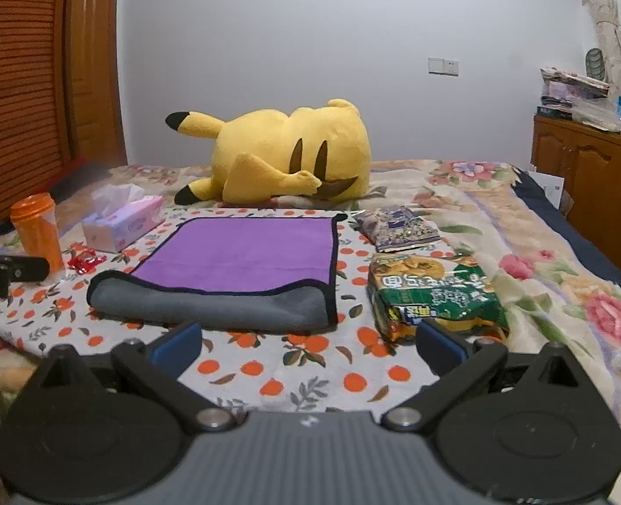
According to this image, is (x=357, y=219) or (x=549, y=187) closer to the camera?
(x=357, y=219)

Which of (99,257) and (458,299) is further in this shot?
(99,257)

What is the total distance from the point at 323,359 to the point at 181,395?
0.24 m

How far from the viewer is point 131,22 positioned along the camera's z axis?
4.846 ft

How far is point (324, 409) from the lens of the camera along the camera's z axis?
0.789 ft

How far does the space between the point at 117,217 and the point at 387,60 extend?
1582mm

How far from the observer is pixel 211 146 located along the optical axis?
183.2cm

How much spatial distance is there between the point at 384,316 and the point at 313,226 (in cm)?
28.8

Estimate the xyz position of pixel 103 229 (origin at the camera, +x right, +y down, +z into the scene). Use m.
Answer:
(-0.361, -0.038, 0.482)

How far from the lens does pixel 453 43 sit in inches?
54.27

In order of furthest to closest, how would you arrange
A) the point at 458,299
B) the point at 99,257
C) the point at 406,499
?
1. the point at 99,257
2. the point at 458,299
3. the point at 406,499

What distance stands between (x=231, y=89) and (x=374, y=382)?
5.974ft

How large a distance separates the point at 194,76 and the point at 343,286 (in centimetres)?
180.0

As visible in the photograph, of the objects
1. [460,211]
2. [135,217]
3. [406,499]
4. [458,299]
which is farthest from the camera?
[460,211]

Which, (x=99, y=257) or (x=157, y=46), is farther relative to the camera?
(x=157, y=46)

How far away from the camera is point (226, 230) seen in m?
0.57

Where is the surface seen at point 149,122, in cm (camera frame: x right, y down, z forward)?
(-104.7, -83.6, 179.9)

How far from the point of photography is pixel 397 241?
49.7 cm

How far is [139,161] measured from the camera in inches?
75.97

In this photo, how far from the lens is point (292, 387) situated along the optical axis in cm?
25.7

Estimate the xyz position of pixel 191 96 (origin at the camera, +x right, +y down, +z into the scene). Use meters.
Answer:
(-0.722, -0.939, 1.699)

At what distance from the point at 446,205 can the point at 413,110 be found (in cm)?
111.4

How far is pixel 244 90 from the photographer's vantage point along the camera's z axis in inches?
65.28
